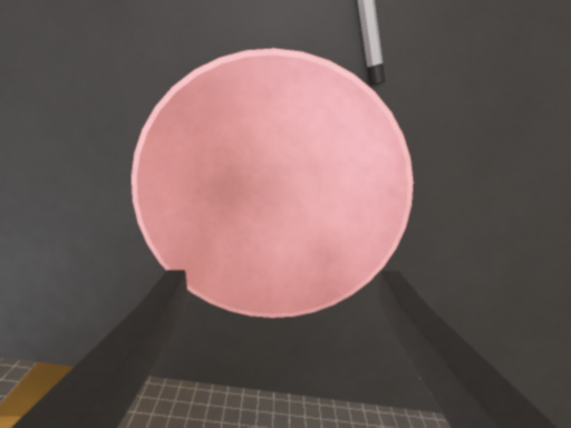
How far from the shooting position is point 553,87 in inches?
9.02

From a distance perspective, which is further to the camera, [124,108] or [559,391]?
[559,391]

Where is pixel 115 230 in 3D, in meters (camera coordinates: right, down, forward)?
(-0.135, 0.013, 0.264)

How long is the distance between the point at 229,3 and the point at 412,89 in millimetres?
133

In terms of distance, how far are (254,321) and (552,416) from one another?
327mm

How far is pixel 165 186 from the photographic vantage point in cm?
22.1

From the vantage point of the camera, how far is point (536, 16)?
21.4cm

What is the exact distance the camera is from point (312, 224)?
0.258 metres

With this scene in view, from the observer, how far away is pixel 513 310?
296mm

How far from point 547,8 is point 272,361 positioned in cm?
34.0

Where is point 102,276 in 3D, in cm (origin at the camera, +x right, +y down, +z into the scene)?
(-15.4, 5.3, 28.0)

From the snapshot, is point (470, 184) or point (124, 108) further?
point (470, 184)

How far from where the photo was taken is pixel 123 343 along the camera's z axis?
0.267ft

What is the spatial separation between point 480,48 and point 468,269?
0.169 metres

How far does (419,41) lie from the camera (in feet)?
0.716

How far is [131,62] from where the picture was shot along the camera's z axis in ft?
0.726

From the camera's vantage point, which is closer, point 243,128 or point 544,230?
point 243,128

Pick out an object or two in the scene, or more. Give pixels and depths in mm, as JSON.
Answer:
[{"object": "bowl", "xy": [272, 183], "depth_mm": 248}]
